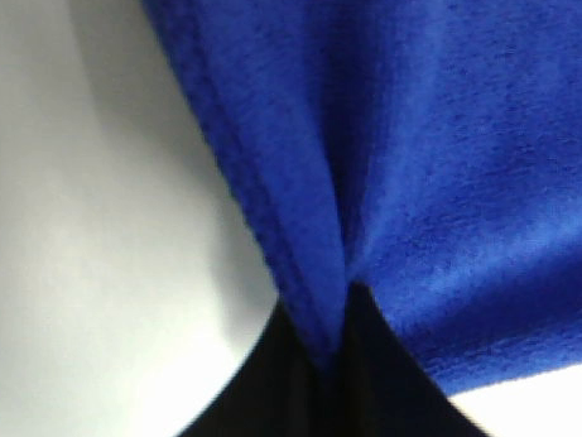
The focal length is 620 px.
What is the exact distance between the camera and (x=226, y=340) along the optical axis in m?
0.15

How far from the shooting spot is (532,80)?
0.13m

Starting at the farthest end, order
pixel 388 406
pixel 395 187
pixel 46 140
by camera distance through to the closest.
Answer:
pixel 395 187
pixel 46 140
pixel 388 406

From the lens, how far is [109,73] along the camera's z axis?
10.3cm

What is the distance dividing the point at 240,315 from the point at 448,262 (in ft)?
0.16

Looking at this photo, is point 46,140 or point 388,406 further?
point 46,140

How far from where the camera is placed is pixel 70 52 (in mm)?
98

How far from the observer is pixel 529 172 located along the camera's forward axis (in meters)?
0.14

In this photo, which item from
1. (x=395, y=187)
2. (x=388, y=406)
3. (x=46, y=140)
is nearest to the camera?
(x=388, y=406)

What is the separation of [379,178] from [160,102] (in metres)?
0.05

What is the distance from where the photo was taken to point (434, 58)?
12.0cm

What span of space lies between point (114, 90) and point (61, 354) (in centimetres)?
5.9

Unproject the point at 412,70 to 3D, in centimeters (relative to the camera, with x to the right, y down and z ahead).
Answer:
(2.4, -2.9, 11.8)

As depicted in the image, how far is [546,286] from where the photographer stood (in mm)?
159

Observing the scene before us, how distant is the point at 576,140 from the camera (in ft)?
0.46

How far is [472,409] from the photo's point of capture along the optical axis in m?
0.20

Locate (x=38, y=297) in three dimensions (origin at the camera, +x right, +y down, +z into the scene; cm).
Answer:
(-4.8, 1.5, 12.3)

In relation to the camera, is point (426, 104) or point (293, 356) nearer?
point (293, 356)

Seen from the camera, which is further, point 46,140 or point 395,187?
point 395,187

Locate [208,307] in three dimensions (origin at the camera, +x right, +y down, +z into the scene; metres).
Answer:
(-0.018, 0.019, 0.139)

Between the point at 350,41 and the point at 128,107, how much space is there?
0.04 m

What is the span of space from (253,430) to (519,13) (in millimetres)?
96
